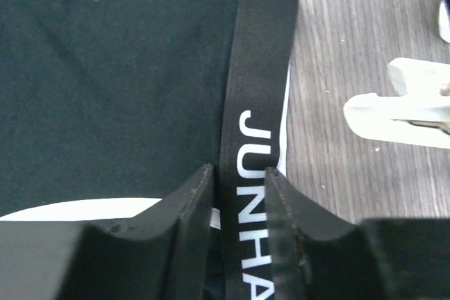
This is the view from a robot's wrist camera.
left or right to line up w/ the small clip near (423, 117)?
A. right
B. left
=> A.
